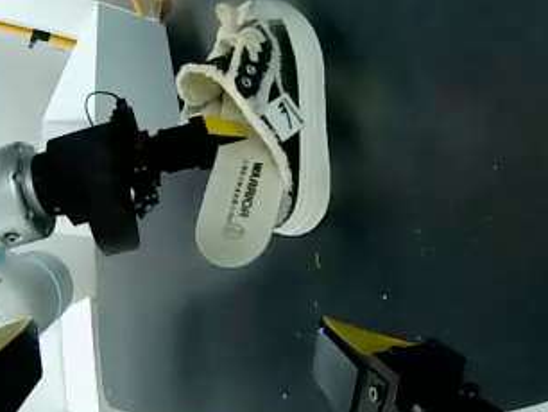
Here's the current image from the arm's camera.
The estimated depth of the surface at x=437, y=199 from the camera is 270 millimeters.
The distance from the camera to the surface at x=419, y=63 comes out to 286 millimeters.
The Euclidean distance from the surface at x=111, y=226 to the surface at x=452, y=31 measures 323 millimeters.
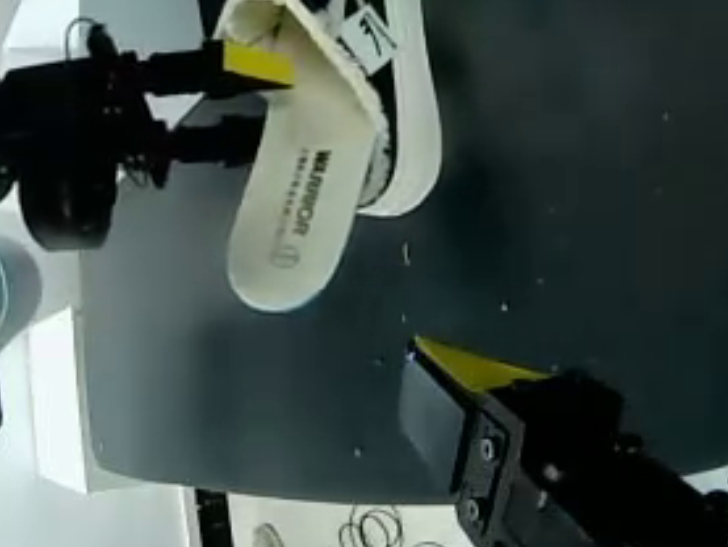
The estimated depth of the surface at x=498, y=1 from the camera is 295 millimeters.
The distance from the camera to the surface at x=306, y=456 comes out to 407 millimeters.
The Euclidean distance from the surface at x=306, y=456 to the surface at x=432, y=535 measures 990 millimeters.
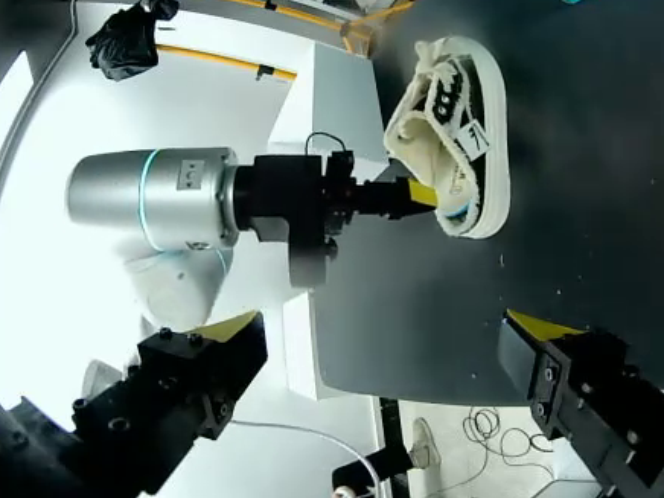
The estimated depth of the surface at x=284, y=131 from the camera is 835 millimeters.
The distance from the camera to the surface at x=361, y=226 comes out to 606 millimeters.
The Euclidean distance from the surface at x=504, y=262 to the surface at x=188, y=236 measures 308 millimeters.
